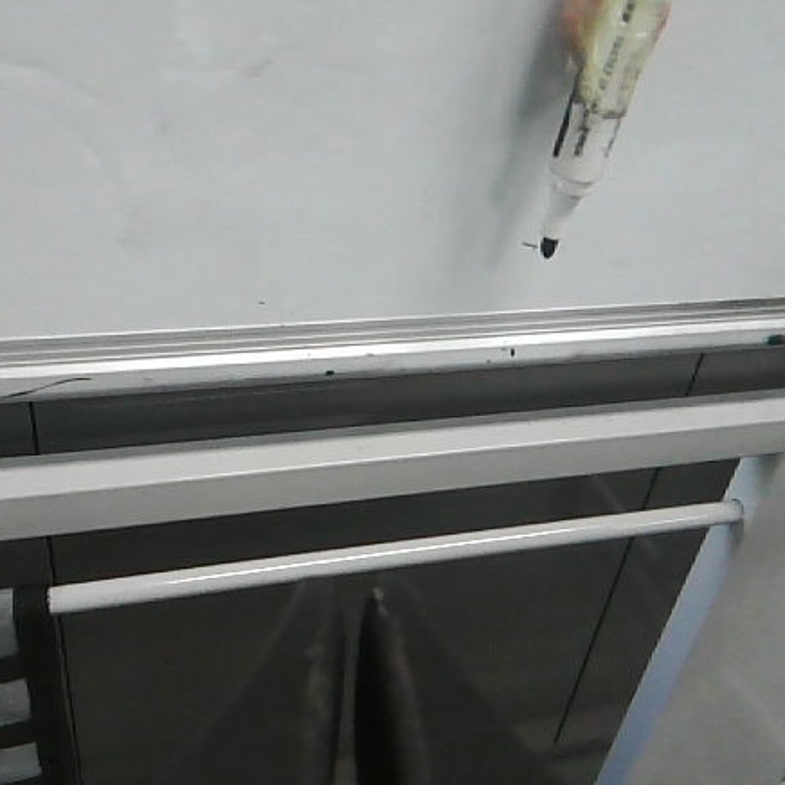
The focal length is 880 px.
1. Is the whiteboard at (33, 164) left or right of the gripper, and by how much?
Left: 0.079 m
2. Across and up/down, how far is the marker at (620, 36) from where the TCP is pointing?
Right: 0.068 m, up: 0.076 m
